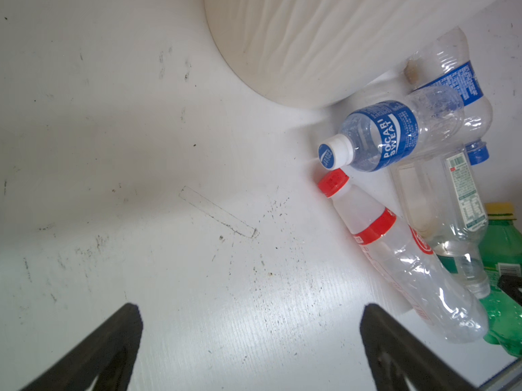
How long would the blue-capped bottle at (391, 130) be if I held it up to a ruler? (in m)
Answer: ~0.164 m
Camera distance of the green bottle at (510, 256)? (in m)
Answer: ~0.257 m
